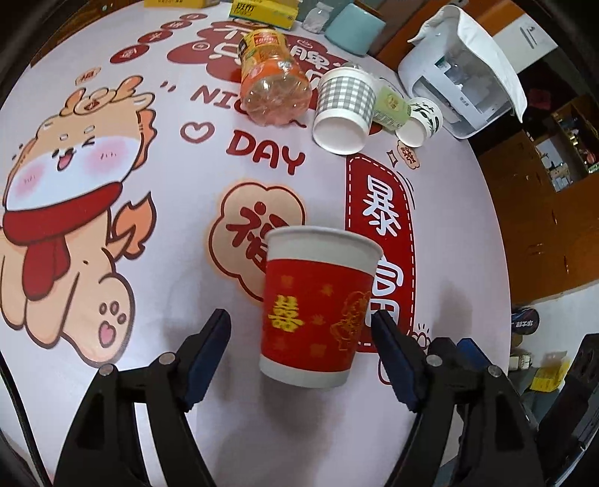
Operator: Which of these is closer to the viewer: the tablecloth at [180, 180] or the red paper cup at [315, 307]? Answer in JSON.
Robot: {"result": "red paper cup"}
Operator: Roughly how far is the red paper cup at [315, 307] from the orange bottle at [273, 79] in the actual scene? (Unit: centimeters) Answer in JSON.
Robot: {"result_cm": 17.3}
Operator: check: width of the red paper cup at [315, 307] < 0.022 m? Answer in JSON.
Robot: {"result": false}
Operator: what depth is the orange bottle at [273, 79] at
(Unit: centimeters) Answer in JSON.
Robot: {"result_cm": 14.6}
